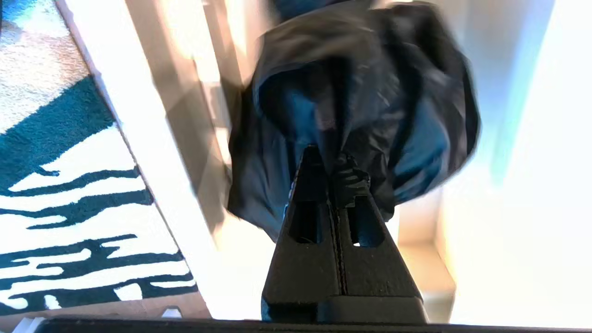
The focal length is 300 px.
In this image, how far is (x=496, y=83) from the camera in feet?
0.62

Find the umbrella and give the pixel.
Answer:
(369,92)

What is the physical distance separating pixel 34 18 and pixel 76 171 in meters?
0.28

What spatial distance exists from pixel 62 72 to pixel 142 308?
655mm

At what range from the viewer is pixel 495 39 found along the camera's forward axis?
7.35 inches

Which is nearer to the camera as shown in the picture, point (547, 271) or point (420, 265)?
point (547, 271)

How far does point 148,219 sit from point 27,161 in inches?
10.02

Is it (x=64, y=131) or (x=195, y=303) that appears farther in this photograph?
(x=195, y=303)

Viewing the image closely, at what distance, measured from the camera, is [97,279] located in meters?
0.77

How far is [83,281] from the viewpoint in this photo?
778mm

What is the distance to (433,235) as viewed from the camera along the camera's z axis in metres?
0.34

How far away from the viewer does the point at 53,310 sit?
2.732ft

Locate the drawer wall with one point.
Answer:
(152, 139)

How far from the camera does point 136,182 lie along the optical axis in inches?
24.82

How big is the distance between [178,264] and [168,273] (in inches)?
1.80

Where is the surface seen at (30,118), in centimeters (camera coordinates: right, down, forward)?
(-49.4, -9.1, 55.3)

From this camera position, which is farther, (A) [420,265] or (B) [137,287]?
(B) [137,287]

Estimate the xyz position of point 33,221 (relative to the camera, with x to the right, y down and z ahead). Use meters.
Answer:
(-0.596, 0.123, 0.673)

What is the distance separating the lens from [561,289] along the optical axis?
0.20 m
